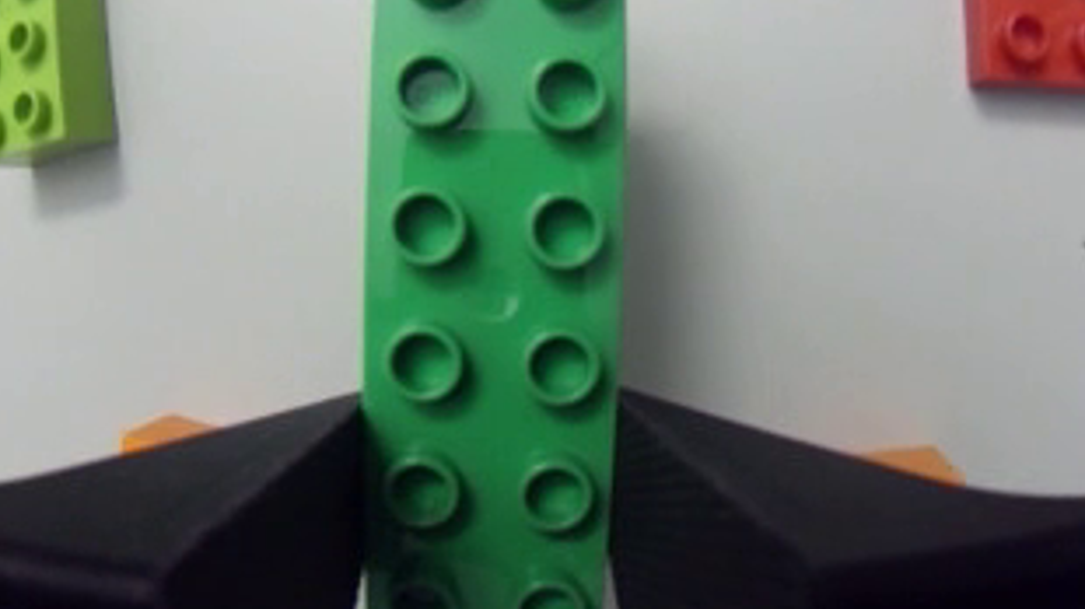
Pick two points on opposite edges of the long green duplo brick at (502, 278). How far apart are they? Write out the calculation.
Physical span ~ 3.0 cm
Edge pixels: (364, 275), (616, 281)
Apparent span = sqrt((616 - 364)**2 + (281 - 275)**2) = 252 px
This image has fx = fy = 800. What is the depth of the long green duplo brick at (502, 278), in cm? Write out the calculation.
Depth = focal length * physical span / apparent span = 800 * 3.0 / 252 = 9.5 cm
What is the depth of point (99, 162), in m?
0.171
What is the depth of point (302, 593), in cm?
6.6
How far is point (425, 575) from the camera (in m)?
0.088
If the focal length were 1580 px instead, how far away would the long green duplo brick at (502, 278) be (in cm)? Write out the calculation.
Depth = focal length * physical span / apparent span = 1580 * 3.0 / 252 = 18.8 cm
